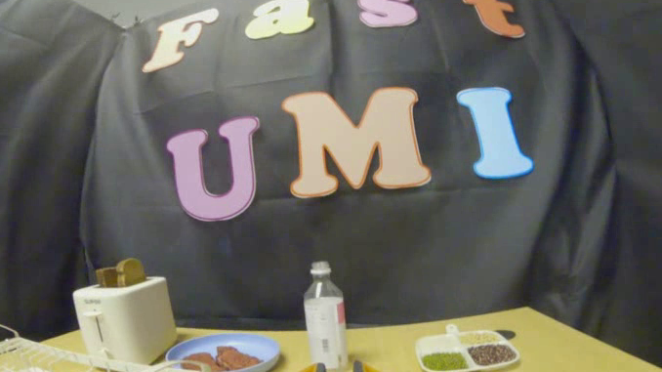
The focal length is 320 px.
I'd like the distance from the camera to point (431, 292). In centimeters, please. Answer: 72.9 centimeters
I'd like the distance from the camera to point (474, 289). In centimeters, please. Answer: 69.4 centimeters
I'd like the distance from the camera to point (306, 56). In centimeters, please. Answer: 93.7 centimeters
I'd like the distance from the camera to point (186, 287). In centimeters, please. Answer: 84.0 centimeters
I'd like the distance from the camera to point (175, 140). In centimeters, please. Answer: 92.2 centimeters
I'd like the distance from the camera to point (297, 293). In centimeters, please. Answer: 80.3 centimeters
